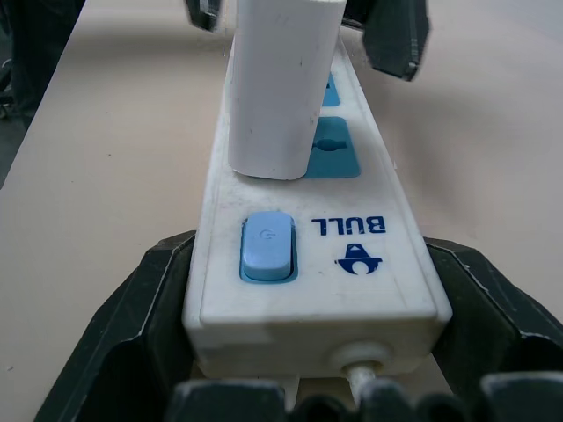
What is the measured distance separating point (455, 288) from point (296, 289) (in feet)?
0.10

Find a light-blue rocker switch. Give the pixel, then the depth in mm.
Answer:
[266, 247], 74 mm

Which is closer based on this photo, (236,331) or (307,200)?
(236,331)

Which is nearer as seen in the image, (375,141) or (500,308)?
(500,308)

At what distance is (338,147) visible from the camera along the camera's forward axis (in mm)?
103

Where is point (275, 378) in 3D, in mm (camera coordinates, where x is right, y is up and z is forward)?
(0, -39, 81)

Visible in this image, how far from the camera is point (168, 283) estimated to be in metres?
0.07

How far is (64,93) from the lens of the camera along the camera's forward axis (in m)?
0.18

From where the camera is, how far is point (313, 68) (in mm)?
73

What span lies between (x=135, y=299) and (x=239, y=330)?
0.02 m

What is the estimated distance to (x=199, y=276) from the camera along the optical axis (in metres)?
0.07

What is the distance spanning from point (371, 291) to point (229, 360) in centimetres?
3.4

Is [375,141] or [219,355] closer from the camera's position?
[219,355]

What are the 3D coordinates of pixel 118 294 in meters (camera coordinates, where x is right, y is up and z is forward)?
(-0.030, -0.016, 0.065)

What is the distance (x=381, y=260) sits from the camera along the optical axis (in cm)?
7.5

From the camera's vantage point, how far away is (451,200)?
0.14 metres

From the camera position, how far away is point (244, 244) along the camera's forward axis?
0.245 ft
